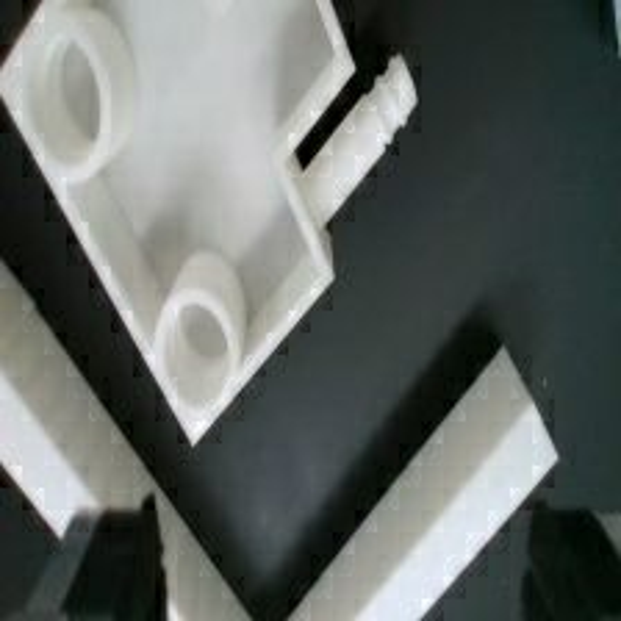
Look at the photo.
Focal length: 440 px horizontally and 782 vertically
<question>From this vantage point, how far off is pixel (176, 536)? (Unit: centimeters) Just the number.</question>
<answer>21.7</answer>
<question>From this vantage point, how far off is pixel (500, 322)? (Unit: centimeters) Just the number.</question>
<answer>20.4</answer>
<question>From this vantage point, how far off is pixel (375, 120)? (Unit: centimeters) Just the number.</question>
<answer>16.5</answer>
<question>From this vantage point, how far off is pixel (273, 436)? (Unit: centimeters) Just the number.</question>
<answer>21.6</answer>
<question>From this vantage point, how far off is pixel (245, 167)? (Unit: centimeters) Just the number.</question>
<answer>18.5</answer>
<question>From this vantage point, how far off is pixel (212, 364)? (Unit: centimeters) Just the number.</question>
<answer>19.7</answer>
